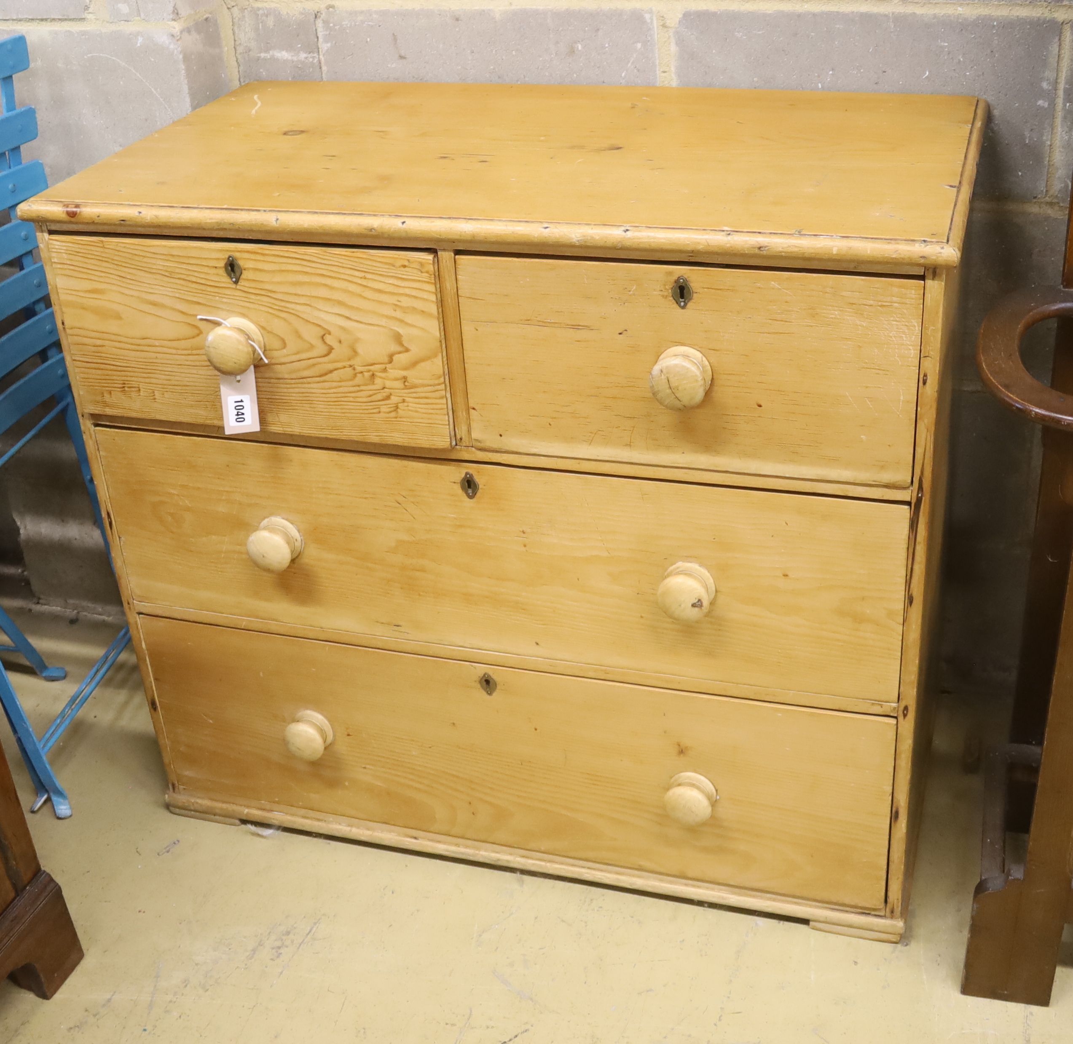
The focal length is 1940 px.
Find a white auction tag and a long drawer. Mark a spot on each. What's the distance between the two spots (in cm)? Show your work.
White auction tag: pixel (240, 403), depth ~ 198.7 cm
Long drawer: pixel (521, 557), depth ~ 201.6 cm
Difference in the image plane ~ 33.0 cm
Depth difference = 201.6 - 198.7 = 2.9 cm
Distance = sqrt(difference in the image plane**2 + depth difference**2) = sqrt(33.0**2 + 2.9**2) = 33.1 cm
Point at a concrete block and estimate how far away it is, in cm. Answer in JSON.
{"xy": [896, 67], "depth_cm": 213.4}
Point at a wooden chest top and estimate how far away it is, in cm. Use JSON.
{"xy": [556, 173], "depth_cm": 194.8}
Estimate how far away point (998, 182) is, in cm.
215.0
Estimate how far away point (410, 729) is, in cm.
217.5
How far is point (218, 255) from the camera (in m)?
1.94
